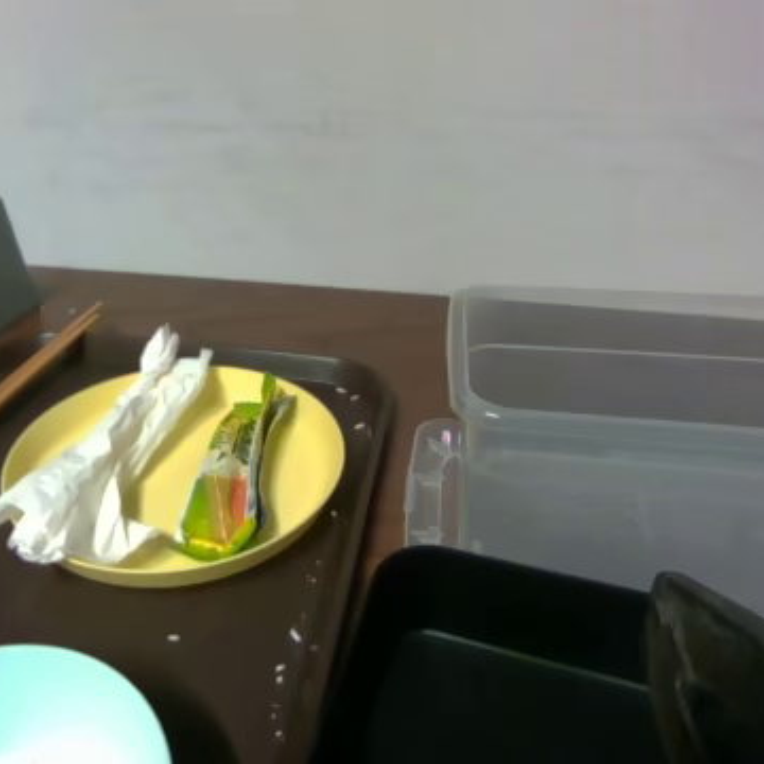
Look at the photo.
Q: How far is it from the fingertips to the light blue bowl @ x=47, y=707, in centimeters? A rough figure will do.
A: 18 centimeters
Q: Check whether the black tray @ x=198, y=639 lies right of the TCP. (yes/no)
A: No
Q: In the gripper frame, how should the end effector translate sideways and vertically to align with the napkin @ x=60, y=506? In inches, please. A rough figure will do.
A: Left by 4 inches; down by 4 inches
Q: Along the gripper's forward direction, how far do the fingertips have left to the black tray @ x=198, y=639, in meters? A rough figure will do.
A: 0.15 meters
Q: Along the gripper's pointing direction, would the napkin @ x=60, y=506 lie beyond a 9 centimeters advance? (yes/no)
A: Yes
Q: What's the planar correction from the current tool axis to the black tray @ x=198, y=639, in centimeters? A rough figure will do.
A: Left by 4 centimeters; down by 15 centimeters
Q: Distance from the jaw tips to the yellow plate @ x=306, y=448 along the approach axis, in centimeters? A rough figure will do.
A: 27 centimeters
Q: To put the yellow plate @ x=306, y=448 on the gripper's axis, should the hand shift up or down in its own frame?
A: Down
